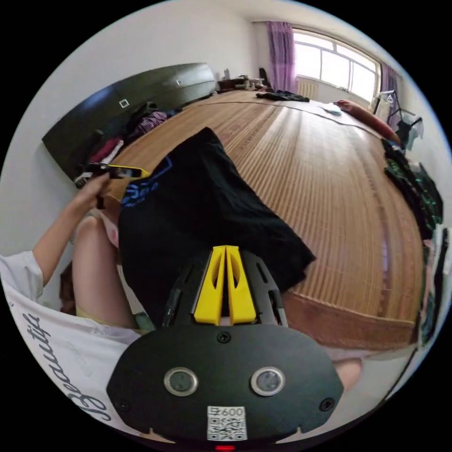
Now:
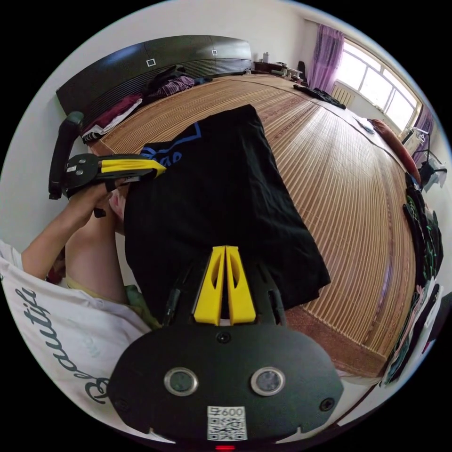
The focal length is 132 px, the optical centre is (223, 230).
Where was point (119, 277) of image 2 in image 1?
[126, 305]
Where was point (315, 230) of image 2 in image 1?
[289, 218]
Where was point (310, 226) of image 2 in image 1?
[284, 215]
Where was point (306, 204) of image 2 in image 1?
[277, 197]
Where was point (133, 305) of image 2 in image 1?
[142, 329]
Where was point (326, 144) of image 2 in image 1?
[290, 139]
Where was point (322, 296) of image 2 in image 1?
[312, 277]
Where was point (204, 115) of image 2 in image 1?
[176, 145]
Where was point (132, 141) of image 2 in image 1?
[121, 179]
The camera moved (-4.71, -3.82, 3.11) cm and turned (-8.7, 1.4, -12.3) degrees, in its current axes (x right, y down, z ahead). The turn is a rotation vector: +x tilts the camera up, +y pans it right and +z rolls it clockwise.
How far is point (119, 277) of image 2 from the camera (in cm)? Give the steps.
Match in image 1: (126, 305)
Lens distortion: too large to triangulate
Depth ≈ 38.7 cm
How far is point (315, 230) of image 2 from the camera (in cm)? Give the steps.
Match in image 1: (289, 218)
Lens distortion: too large to triangulate
Depth ≈ 24.4 cm
